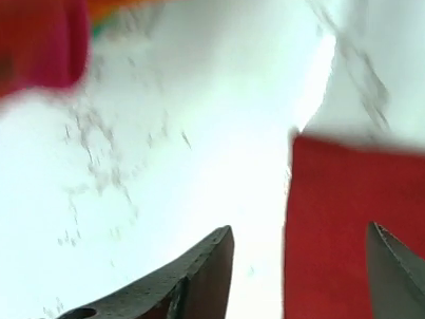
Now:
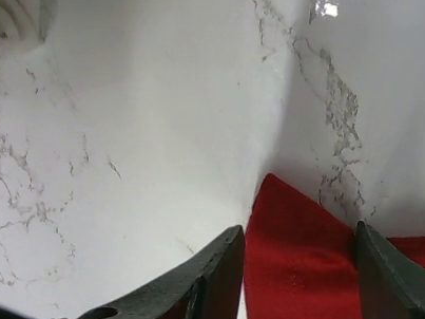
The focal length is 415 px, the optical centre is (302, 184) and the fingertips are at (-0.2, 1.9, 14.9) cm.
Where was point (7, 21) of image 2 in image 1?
[132, 21]
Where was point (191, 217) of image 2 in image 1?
[243, 180]
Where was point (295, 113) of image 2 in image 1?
[338, 98]
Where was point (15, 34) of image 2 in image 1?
[135, 30]
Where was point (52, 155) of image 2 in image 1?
[135, 128]
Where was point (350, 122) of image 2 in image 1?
[380, 107]
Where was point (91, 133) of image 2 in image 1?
[172, 110]
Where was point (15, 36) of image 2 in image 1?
[134, 31]
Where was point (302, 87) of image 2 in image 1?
[345, 78]
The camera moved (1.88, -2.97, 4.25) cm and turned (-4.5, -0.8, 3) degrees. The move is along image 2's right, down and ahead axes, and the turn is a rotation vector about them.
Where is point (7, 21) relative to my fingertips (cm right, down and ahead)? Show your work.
In image 1: (132, 21)
Lens distortion: small
With the camera's turn undone = (132, 21) rotated by (4.5, 0.8, -3) degrees = (124, -7)
Shift in x = 124 - 7 = 117 px
Pixels from centre = 124 - 302 = -178 px
Depth = (focal length * move right - pixels from centre * move ahead) / shift = (415 * 1.88 - (-178) * 4.25) / 117 = (780.2 - (-756.5)) / 117 = 1536.7 / 117 = 13.1 cm
Right of the camera = (x - centre x) * depth / focal length = (7 - 302) * 13.1 / 415 = -9.3 cm
Down from the camera = (y - centre y) * depth / focal length = (21 - 184) * 13.1 / 415 = -5.1 cm
Offset = (right, down, depth) - fingertips = (-9.3, -5.1, 13.1) - (-0.2, 1.9, 14.9) = (-9.1, -7.0, -1.8) cm
Is that point where the fingertips would close? no
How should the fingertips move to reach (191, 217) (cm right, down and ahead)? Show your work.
In image 1: (243, 180)
Lens distortion: small
With the camera's turn undone = (243, 180) rotated by (4.5, 0.8, -3) degrees = (248, 150)
Shift in y = 150 - 217 = -67 px
Pixels from centre = 150 - 184 = -34 px
Depth = (focal length * move down - pixels from centre * move ahead) / shift = (415 * (-2.97) - (-34) * 4.25) / (-67) = (-1232.55 - (-144.5)) / (-67) = -1088.05 / (-67) = 16.2 cm
Right of the camera = (x - centre x) * depth / focal length = (191 - 302) * 16.2 / 415 = -4.3 cm
Down from the camera = (y - centre y) * depth / focal length = (217 - 184) * 16.2 / 415 = 1.3 cm
Offset = (right, down, depth) - fingertips = (-4.3, 1.3, 16.2) - (-0.2, 1.9, 14.9) = (-4.1, -0.6, 1.3) cm
Is that point where the fingertips would close? maybe
